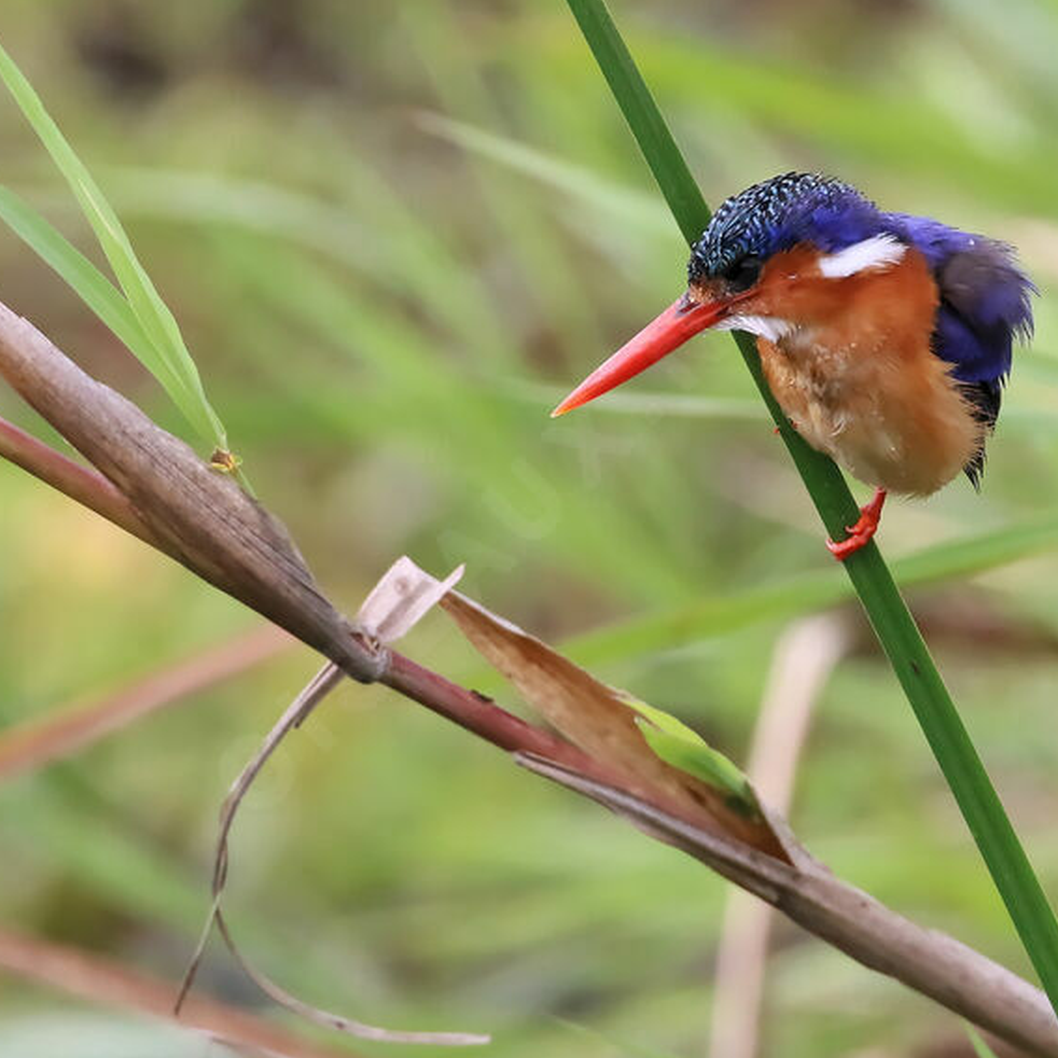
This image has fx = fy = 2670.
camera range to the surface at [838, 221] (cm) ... 44.3
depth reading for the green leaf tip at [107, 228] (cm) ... 37.7
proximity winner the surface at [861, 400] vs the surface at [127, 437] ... surface at [127, 437]
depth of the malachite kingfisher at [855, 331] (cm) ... 44.5
